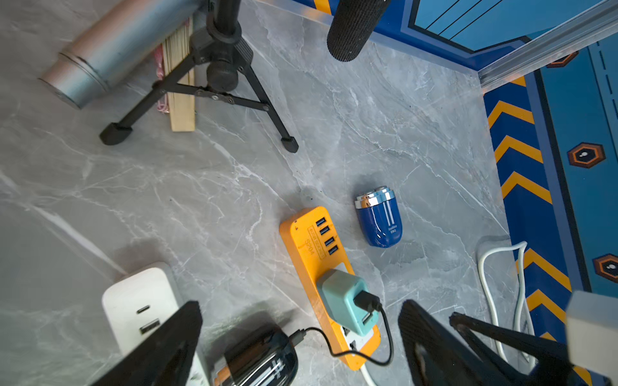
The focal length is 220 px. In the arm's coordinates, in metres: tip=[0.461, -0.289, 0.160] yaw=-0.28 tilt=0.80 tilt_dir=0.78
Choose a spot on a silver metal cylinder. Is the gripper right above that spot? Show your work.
Silver metal cylinder: at (110, 53)
Where the gripper would land: (239, 270)
Offset right in the picture ≈ -0.111 m
Offset up in the picture ≈ 0.155 m
Picture right, in the arm's axes = (cos(yaw), sin(yaw)) = (cos(-0.28), sin(-0.28)) = (0.961, -0.276)
Picture up, in the arm's axes = (-sin(yaw), cos(yaw)) = (0.276, 0.961)
Move = offset right * picture right + offset up * picture up = -0.111 * (0.961, -0.276) + 0.155 * (0.276, 0.961) = (-0.064, 0.180) m
Target = tip + move = (0.461, -0.289) + (-0.064, 0.180) = (0.397, -0.109) m
Distance to move = sqrt((-0.064)^2 + 0.180^2) = 0.191 m
Lined up (within 0.02 m)? 0.191 >= 0.02, so no
